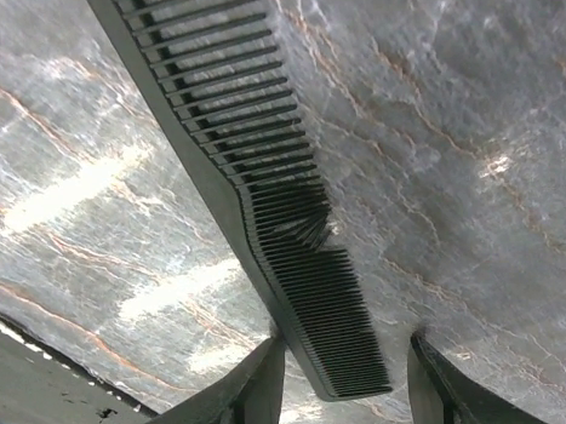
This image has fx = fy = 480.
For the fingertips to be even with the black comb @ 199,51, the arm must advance 7 mm.
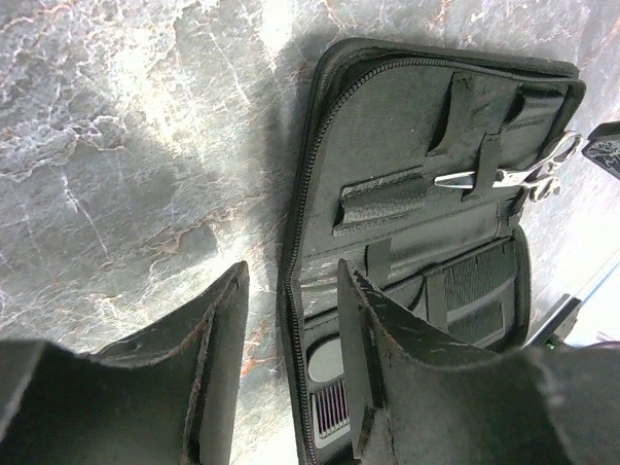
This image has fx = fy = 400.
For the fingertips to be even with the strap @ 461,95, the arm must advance 82 mm.
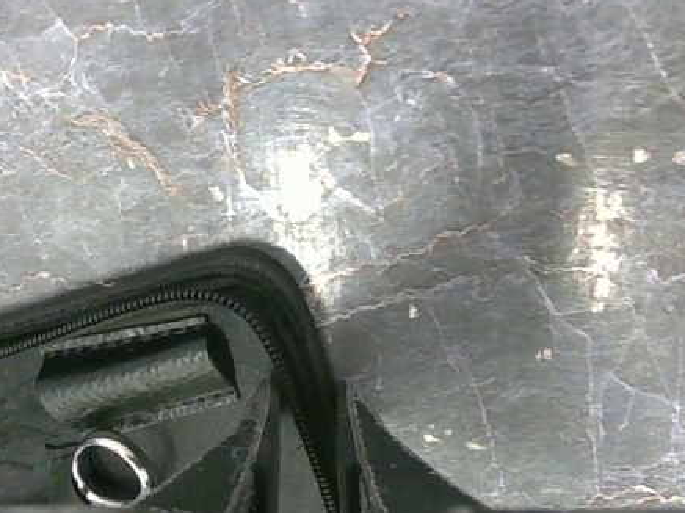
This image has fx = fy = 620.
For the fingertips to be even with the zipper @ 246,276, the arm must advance 20 mm.
